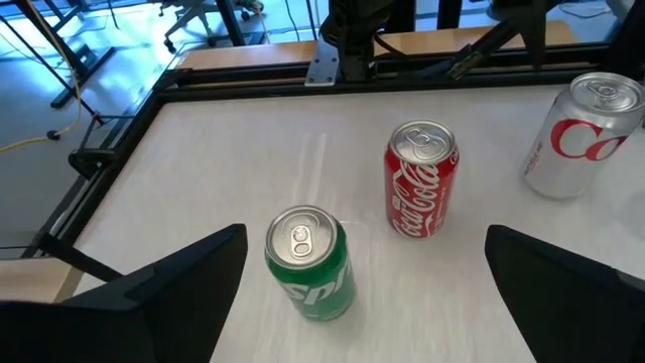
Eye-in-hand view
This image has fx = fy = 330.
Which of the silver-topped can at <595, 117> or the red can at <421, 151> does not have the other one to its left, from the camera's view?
The red can.
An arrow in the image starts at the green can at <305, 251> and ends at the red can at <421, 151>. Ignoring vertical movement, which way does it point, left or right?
Right.
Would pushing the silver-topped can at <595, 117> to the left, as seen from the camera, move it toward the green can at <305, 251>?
Yes.
